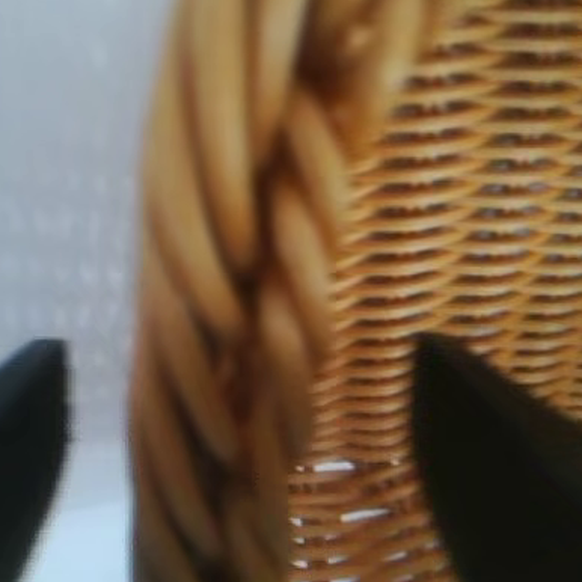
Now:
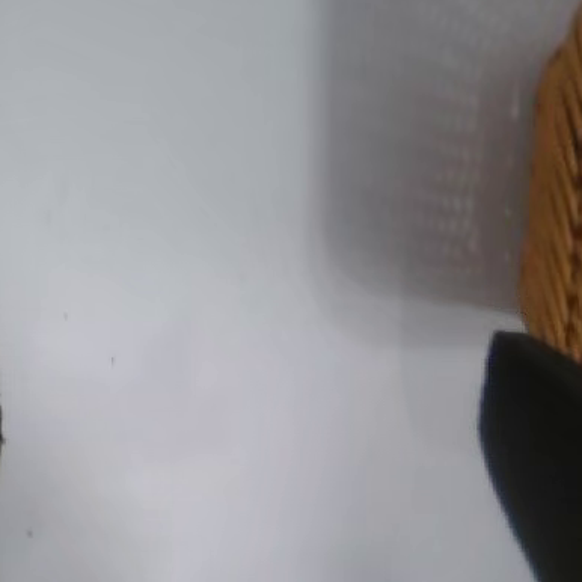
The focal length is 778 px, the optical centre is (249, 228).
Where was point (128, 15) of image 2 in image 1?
out of view
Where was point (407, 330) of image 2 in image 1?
hidden
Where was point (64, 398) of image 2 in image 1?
out of view
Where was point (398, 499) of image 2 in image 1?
out of view
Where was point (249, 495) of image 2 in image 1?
out of view
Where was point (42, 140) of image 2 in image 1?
out of view
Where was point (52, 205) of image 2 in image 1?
out of view
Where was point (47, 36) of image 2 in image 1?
out of view
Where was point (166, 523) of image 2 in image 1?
out of view
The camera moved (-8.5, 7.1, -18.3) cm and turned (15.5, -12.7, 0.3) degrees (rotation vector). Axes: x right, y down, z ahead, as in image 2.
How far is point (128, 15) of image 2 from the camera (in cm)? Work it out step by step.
Same point in image 1: out of view, so can't triangulate
Depth ≈ 29.5 cm
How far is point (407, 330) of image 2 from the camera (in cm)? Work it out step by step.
Same point in image 1: hidden, so can't triangulate
Depth ≈ 33.8 cm
